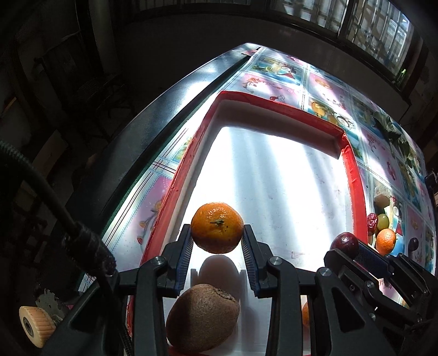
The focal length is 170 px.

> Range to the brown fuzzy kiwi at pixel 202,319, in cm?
8.1cm.
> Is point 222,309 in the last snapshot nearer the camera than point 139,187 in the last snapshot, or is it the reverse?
Point 222,309 in the last snapshot.
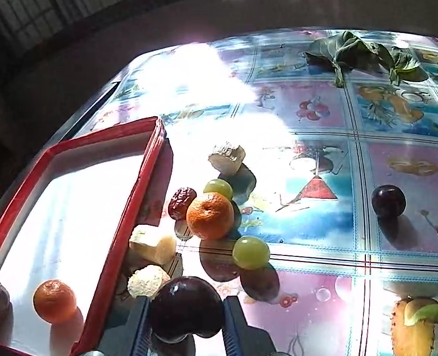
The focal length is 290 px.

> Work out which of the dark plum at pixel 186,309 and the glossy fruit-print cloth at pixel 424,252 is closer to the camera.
The dark plum.
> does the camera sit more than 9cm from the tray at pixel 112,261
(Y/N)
Y.
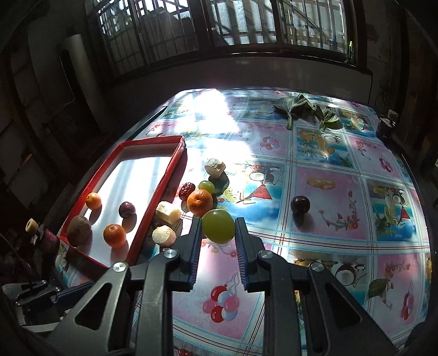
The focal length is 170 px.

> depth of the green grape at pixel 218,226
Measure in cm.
11.5cm.
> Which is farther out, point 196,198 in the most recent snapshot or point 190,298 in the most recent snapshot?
Point 196,198 in the most recent snapshot.
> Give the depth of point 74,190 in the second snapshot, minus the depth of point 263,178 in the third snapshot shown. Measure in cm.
6.2cm.
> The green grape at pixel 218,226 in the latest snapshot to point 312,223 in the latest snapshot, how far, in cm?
15.7cm.
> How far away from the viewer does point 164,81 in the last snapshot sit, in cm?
129.5cm.
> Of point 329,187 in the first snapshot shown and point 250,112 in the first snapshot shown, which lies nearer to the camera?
Point 329,187 in the first snapshot shown.
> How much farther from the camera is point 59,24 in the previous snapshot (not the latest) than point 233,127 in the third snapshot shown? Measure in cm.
110.4cm.
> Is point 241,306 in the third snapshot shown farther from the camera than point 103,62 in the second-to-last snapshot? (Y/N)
N.
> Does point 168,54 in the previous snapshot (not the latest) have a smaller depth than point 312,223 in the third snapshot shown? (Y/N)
N.
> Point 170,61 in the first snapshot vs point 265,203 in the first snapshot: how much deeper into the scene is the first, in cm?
95.8cm.
